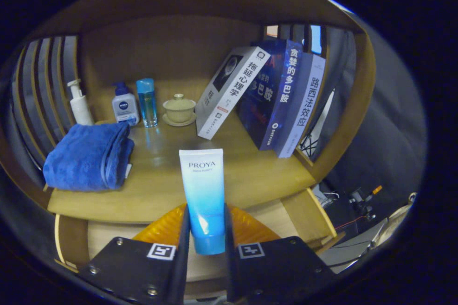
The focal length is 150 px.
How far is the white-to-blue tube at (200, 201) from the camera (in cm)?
13.8
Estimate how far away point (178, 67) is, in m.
0.346
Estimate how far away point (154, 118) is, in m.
0.362
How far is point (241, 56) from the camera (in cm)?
25.8
